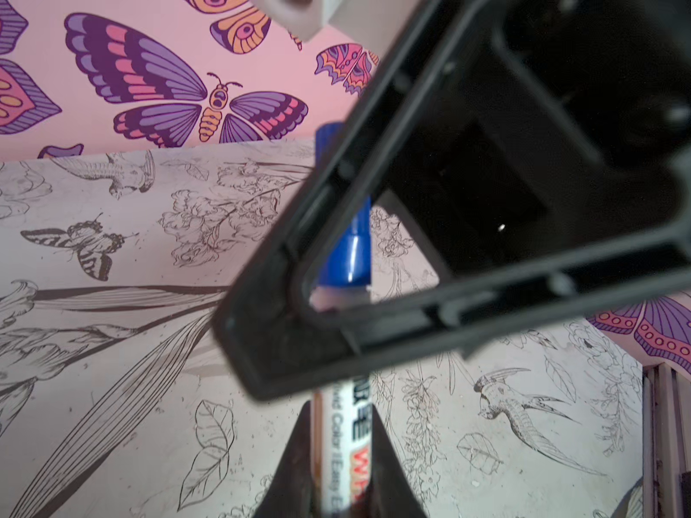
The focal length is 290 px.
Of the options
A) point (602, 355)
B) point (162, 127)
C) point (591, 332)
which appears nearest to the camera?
point (162, 127)

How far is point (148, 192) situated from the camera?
1.213ft

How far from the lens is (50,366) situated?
219 mm

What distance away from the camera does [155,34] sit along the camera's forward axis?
0.36 m

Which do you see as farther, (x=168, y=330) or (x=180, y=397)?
(x=168, y=330)

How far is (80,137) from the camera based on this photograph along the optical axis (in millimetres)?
372

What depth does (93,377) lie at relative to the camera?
224 mm

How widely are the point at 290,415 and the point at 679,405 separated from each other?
58.4 centimetres

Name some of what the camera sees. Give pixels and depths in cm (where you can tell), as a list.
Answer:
- blue cap (350, 251)
- white pen (346, 466): 6.4 cm

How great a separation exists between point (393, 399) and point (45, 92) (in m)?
0.51

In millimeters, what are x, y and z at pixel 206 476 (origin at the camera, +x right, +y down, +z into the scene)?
(-101, 147, 211)

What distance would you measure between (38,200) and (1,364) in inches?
7.24

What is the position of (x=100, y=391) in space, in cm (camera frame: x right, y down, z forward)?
(-18.9, 9.6, 22.1)

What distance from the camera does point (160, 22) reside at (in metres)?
0.36

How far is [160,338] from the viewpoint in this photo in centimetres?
26.1

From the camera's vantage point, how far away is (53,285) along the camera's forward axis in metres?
0.26

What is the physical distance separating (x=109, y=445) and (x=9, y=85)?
14.67 inches

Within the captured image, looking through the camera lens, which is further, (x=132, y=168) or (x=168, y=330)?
(x=132, y=168)
